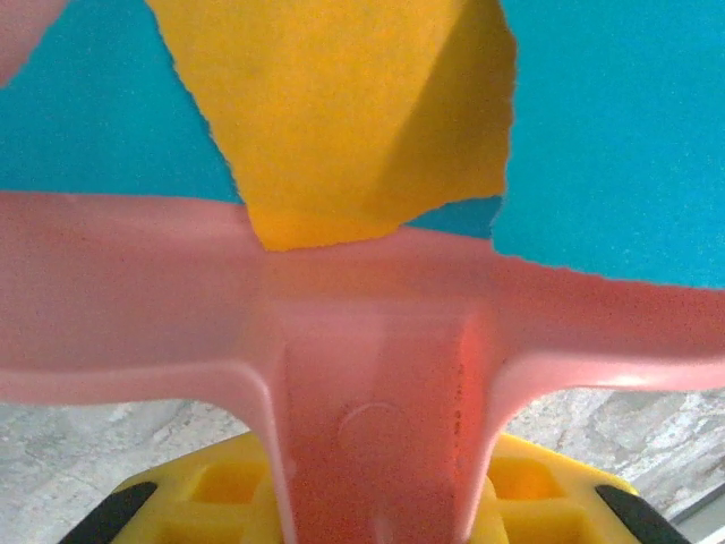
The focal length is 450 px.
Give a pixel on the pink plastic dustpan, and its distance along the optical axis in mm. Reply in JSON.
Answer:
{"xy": [374, 375], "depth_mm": 56}

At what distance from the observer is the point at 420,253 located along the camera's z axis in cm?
6.5

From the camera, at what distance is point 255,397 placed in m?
0.05

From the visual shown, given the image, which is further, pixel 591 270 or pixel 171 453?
pixel 171 453

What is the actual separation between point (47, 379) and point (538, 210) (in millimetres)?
62

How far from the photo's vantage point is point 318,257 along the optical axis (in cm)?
6.6

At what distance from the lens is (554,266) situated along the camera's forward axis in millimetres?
62

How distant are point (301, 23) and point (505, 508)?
2.87 inches

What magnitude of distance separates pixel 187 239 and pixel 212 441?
62mm

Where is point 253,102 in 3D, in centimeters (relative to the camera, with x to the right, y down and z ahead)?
(-1.6, -2.4, 6.2)

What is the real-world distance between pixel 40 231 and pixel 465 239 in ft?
0.21

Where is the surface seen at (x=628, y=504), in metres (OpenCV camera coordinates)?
(0.037, 0.033, 0.062)

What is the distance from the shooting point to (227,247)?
6.7 centimetres

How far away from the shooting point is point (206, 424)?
0.10 meters

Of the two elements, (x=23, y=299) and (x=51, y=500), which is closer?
(x=23, y=299)

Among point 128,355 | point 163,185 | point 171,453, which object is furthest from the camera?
point 171,453

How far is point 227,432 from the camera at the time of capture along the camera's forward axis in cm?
10.7

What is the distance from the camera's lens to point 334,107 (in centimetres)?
6.2
